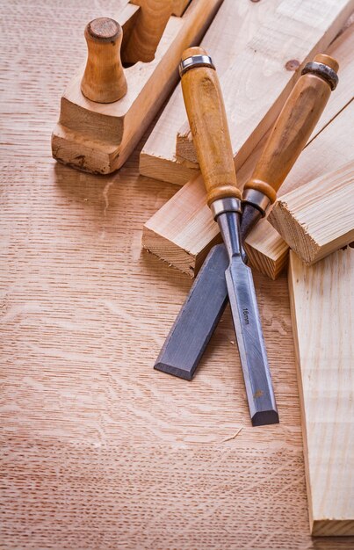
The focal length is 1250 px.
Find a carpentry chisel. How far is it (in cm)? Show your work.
Location: (255, 206)
Edges: (173, 372), (315, 56)
Size in pixels = √((315 - 173)² + (372 - 56)²) = 346 px
True size ≈ 22.8 cm
Distance from the camera = focal length · true size / size in pixels = 1250 · 22.8 / 346 = 82.4 cm
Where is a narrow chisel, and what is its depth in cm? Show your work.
Location: (228, 222)
Edges: (194, 48), (265, 423)
Size in pixels = √((265 - 194)² + (423 - 48)²) = 382 px
True size ≈ 24.7 cm
Distance from the camera = focal length · true size / size in pixels = 1250 · 24.7 / 382 = 80.8 cm
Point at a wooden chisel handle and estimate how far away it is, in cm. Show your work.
Location: (208, 125)
Edges: (192, 47), (224, 197)
Size in pixels = √((224 - 192)² + (197 - 47)²) = 153 px
True size ≈ 10.1 cm
Distance from the camera = focal length · true size / size in pixels = 1250 · 10.1 / 153 = 82.5 cm
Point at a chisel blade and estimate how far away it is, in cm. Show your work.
Location: (247, 326)
Edges: (226, 212), (266, 423)
Size in pixels = √((266 - 226)² + (423 - 212)²) = 215 px
True size ≈ 13.3 cm
Distance from the camera = focal length · true size / size in pixels = 1250 · 13.3 / 215 = 77.3 cm
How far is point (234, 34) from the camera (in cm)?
96.3
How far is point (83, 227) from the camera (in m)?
0.861
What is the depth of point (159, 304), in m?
0.823
